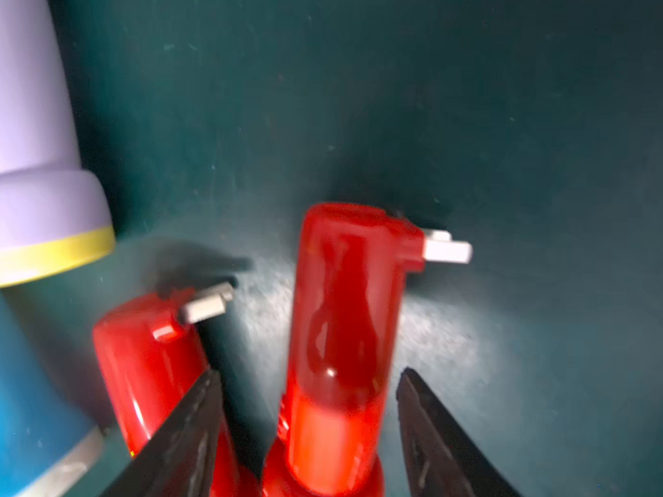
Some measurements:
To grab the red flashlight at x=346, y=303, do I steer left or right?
right
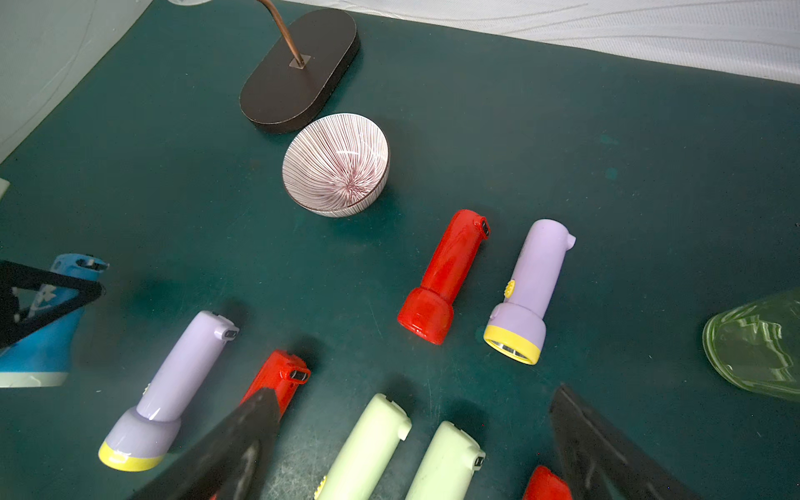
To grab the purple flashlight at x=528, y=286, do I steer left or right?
right
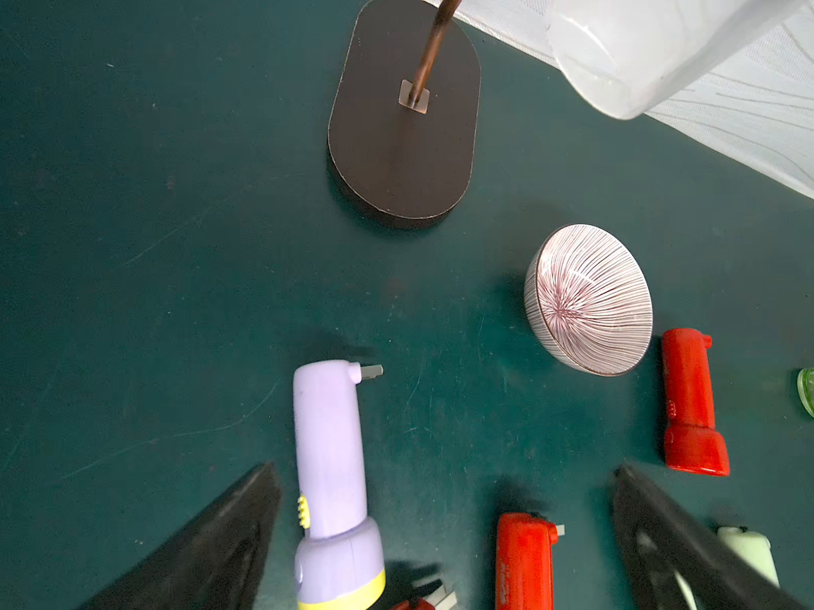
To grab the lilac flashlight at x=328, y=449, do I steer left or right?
left
